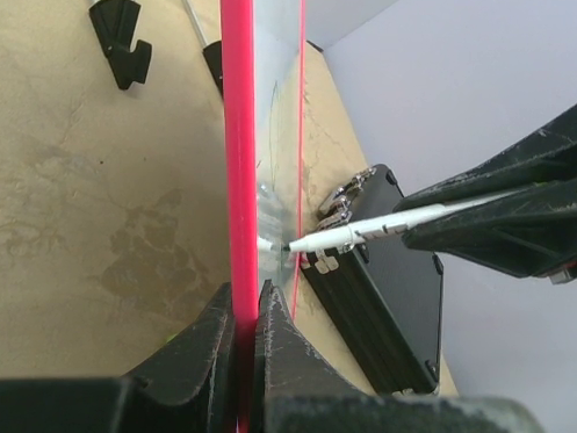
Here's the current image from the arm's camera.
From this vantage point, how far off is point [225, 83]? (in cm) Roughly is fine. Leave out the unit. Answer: 10
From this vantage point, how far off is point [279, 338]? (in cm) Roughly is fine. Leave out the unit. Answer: 10
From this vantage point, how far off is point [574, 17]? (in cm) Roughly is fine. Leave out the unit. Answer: 73
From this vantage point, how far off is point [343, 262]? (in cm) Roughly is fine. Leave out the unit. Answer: 45
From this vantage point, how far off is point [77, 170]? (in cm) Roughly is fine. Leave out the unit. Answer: 28
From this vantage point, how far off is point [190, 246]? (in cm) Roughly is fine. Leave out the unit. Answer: 34
